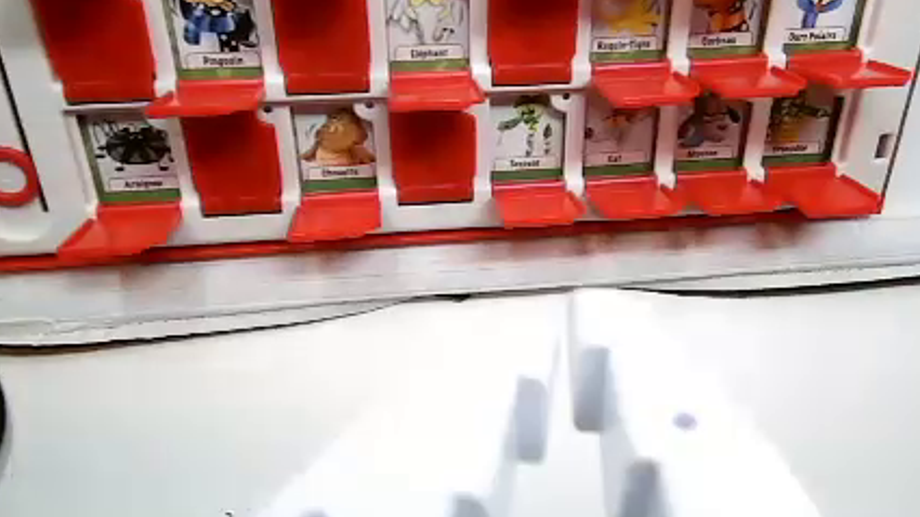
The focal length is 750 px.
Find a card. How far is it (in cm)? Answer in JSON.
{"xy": [713, 130], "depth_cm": 26.0}
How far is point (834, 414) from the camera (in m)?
0.26
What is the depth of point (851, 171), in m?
0.27
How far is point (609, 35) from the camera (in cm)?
24.1
